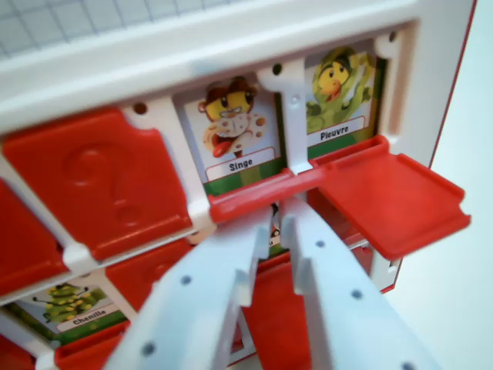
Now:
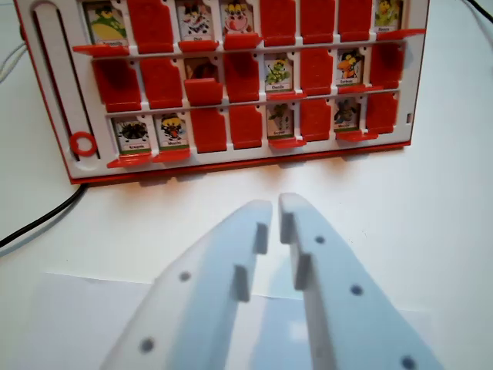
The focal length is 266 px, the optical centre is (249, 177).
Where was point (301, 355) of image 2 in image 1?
out of view
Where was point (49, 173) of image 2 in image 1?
out of view
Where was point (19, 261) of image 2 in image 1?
out of view
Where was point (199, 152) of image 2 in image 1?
out of view
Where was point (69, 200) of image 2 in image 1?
out of view
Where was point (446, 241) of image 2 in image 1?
out of view
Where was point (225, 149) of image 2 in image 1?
out of view
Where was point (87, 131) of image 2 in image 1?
out of view
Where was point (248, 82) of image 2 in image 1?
out of view
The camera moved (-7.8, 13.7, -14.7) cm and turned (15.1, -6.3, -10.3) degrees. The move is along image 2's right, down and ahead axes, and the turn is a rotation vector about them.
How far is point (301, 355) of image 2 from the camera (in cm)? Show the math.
Same point in image 1: out of view, so can't triangulate
Depth ≈ 18.4 cm
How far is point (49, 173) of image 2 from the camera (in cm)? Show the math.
Same point in image 1: out of view, so can't triangulate
Depth ≈ 22.9 cm
